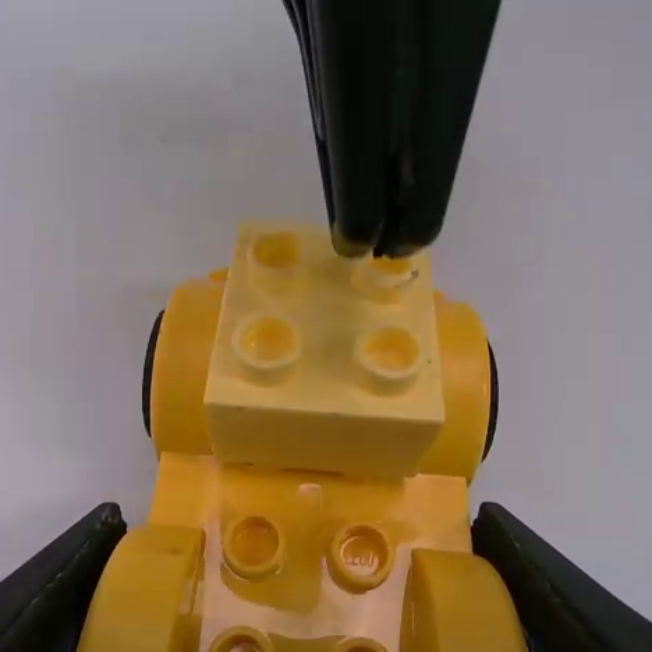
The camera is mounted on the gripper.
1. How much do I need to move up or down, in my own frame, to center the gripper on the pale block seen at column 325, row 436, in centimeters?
Up by 2.8 cm.
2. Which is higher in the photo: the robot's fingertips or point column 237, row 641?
The robot's fingertips.
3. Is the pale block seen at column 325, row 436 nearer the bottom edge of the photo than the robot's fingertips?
No.
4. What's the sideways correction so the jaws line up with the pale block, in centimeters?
Right by 0.5 cm.
